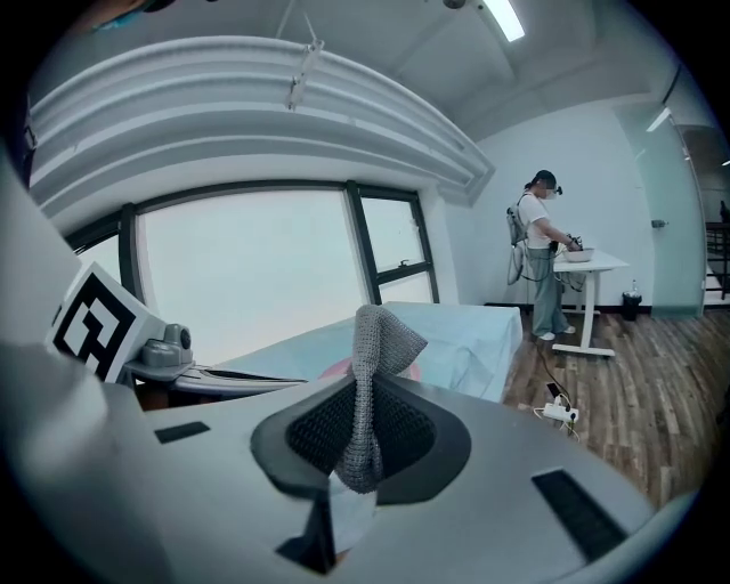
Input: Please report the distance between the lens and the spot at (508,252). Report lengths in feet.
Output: 6.1
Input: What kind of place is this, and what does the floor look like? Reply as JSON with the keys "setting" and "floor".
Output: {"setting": "indoor room", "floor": "brown wood-look planks"}
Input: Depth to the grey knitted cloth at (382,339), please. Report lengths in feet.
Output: 0.4
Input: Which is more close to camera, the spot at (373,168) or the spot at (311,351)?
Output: spot at (311,351)
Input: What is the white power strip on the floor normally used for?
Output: It is used to supply electricity to several plugged-in devices from one outlet.
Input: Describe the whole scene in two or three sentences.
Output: A gripper holds up a grey knitted cloth in front of a table covered in light blue sheeting, with large frosted windows and thick pipes behind it. On the right, a person in a white top, dark cap and backpack-like gear stands working at a white table with a bowl on it. A glass door stands open or closed near the far right edge of the room.
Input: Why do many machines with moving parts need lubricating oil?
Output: Oil reduces friction between the moving parts, which limits wear and heat.
